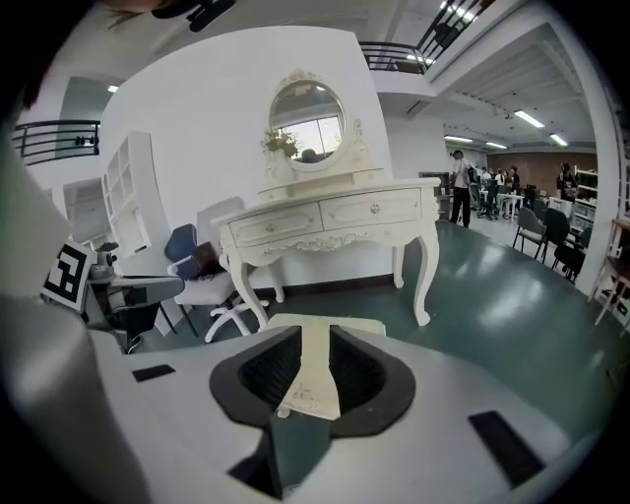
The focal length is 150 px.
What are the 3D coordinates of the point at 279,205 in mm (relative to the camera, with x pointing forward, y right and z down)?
(528, -141, -181)

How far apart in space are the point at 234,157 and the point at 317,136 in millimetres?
561

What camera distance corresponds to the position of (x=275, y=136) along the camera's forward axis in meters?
0.666

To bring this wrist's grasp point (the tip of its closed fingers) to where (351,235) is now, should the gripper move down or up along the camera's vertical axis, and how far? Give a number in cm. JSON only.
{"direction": "up", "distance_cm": 12.4}

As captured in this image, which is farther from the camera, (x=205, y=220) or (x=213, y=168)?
(x=205, y=220)

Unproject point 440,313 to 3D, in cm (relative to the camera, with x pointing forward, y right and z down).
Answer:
(72.2, 75.3, 36.2)

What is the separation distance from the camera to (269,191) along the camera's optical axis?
2.570 ft

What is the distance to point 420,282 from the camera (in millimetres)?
635

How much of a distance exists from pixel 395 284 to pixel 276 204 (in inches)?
39.55

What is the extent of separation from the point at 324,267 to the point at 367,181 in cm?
65.3

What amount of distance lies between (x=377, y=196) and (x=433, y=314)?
79.3 cm

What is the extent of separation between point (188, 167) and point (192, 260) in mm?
740

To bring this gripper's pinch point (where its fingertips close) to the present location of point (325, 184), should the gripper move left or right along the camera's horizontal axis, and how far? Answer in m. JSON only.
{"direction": "right", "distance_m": 0.054}

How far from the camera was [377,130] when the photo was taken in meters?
0.708

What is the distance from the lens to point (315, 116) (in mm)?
708

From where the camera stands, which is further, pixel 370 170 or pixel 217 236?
pixel 217 236

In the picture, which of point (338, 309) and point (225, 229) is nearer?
point (225, 229)

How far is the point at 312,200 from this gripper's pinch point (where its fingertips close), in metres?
0.483

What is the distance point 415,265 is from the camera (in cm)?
124.8

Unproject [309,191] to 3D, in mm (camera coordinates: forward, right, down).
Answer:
(837, -44, -369)

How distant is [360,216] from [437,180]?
0.335 m

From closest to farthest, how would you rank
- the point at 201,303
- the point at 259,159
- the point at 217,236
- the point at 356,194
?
the point at 356,194, the point at 201,303, the point at 259,159, the point at 217,236

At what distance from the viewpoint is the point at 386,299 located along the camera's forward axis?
3.174 ft

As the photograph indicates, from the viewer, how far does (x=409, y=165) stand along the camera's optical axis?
294.8 cm

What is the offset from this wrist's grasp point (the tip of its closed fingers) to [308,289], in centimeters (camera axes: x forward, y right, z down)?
(108.9, -6.2, 23.9)

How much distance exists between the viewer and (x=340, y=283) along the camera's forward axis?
114.1 centimetres

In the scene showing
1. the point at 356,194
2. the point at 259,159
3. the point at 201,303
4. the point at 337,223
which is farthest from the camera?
the point at 259,159
